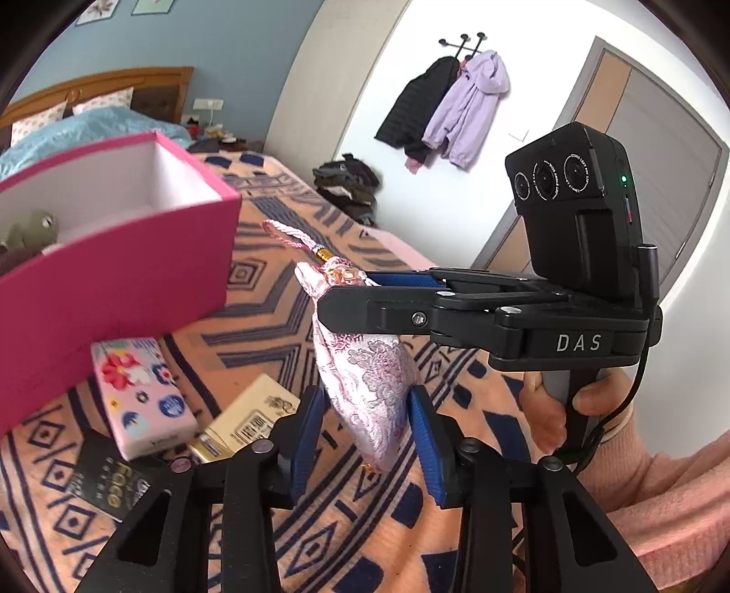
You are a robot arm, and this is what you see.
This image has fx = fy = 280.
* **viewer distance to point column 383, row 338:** 0.113 m
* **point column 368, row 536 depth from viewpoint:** 0.141 m
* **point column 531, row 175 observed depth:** 0.121 m
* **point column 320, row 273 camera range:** 0.124 m
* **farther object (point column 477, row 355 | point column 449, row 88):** point column 449, row 88
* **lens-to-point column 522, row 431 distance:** 0.259 m
